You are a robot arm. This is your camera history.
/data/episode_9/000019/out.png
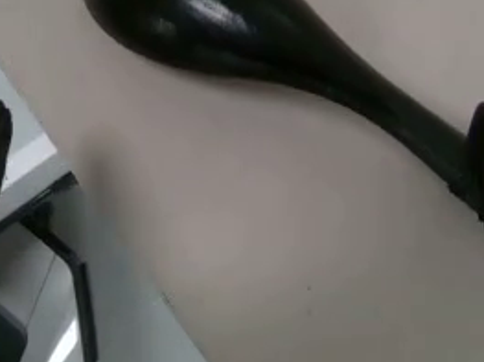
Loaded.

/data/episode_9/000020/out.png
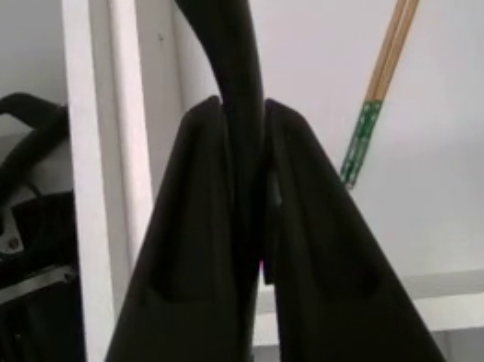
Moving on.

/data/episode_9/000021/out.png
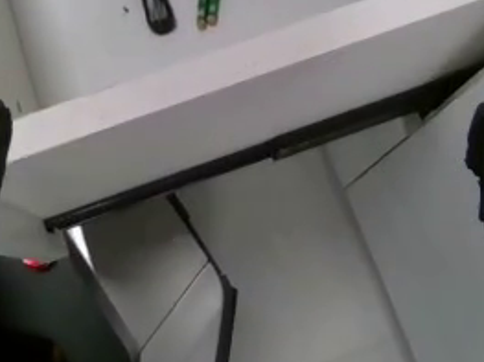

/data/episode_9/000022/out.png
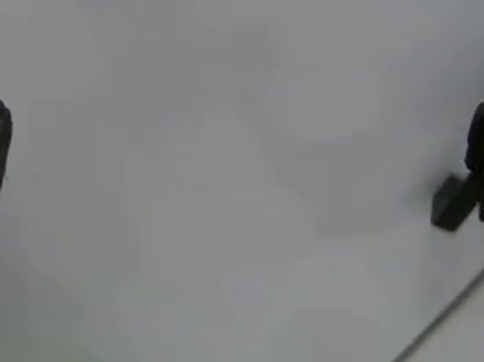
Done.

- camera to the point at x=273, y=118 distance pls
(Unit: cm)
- 30.2 cm
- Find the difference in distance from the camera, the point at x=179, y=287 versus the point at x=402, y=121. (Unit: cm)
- 14.0 cm
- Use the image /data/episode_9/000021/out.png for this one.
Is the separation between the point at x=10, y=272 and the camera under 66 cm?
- yes
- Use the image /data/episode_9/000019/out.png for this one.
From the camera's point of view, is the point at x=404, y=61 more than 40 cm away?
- no
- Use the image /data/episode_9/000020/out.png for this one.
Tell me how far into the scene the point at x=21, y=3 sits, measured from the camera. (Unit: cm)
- 95.8 cm
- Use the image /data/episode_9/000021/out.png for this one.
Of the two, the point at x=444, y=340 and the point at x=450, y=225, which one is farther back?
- the point at x=444, y=340
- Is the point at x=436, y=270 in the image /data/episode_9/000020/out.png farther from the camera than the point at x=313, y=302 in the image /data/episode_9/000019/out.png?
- yes
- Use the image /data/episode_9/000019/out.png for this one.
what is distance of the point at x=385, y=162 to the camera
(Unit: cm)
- 18.8 cm
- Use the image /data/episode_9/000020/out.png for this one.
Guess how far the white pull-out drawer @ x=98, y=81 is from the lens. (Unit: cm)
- 33.9 cm
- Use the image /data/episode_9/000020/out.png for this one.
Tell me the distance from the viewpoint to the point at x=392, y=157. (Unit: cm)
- 48.6 cm
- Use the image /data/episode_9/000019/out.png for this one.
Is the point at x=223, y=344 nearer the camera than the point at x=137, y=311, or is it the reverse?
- the point at x=223, y=344
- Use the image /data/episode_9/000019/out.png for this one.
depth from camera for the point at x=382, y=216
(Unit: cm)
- 18.7 cm
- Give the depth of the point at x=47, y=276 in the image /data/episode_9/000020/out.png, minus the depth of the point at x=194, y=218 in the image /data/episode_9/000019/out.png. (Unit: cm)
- 52.6 cm
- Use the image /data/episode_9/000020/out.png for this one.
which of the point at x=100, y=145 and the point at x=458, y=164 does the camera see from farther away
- the point at x=458, y=164
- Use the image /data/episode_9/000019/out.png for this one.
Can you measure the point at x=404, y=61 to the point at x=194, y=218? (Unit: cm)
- 8.2 cm
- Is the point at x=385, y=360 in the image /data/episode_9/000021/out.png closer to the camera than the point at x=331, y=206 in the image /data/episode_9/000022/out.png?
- no
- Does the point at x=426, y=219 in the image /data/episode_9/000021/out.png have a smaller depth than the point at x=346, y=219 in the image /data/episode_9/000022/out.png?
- no
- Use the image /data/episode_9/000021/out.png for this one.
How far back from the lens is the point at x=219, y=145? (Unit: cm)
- 35.8 cm
